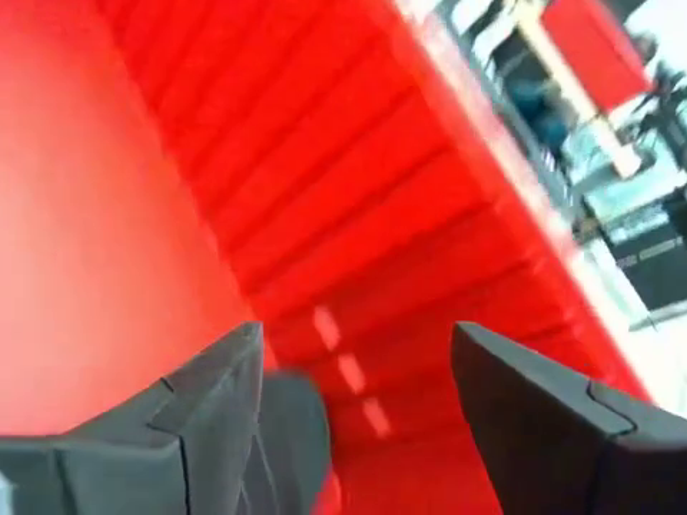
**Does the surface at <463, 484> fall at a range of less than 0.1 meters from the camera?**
nope

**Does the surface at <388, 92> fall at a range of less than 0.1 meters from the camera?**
nope

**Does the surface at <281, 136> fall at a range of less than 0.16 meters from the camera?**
nope

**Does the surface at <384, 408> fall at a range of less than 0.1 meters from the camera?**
nope

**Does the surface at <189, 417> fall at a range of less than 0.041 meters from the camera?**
nope

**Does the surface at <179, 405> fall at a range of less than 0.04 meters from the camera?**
nope

